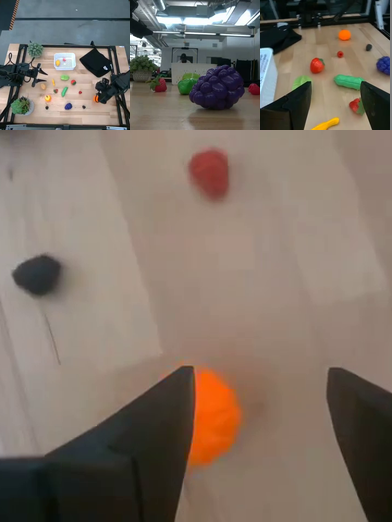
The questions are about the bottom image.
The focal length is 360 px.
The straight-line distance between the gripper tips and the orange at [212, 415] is 3.1 inches.
